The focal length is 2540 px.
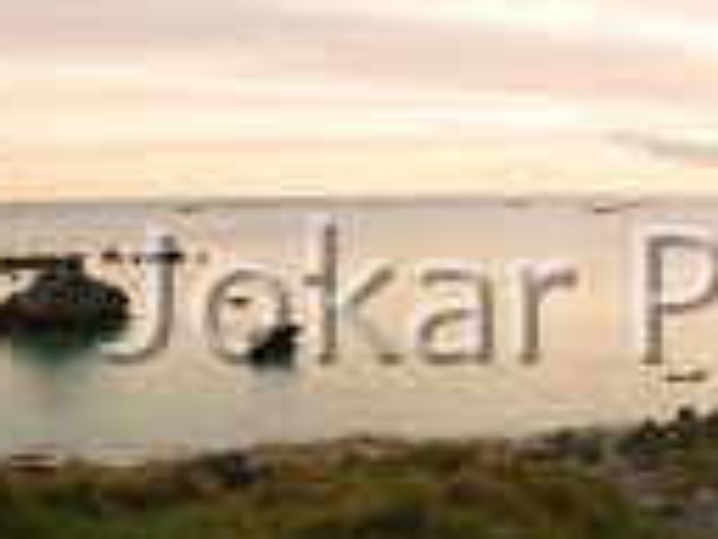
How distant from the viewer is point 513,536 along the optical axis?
23486 millimetres

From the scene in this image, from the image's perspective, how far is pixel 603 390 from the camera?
230 ft

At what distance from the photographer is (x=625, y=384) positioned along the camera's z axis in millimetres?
72604

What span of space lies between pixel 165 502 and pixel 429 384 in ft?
149

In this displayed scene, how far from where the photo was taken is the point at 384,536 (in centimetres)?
2288

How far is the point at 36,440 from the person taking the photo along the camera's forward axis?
5291 cm

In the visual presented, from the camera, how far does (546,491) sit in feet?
90.7

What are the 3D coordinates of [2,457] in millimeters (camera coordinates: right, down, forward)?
(-6832, 3642, 48918)

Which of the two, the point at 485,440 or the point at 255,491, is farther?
the point at 485,440

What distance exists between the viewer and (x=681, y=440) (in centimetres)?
4844

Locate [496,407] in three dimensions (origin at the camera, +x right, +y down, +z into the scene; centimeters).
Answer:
(322, 337, 6446)

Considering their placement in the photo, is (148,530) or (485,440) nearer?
(148,530)

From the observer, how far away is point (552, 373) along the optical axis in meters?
75.0

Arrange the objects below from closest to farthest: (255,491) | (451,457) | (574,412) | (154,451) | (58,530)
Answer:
(58,530) → (255,491) → (451,457) → (154,451) → (574,412)

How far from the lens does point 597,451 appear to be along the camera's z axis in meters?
47.6

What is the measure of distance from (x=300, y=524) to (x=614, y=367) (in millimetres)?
55340

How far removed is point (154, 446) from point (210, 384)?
16.2 metres

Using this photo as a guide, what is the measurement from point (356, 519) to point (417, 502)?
0.79 meters

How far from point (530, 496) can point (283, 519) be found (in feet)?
11.5

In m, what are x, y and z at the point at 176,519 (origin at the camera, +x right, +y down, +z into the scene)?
(-1.65, 2.26, 23.20)

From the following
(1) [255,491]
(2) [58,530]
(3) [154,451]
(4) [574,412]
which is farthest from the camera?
(4) [574,412]

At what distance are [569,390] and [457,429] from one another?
1185 centimetres

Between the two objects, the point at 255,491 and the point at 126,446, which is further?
the point at 126,446
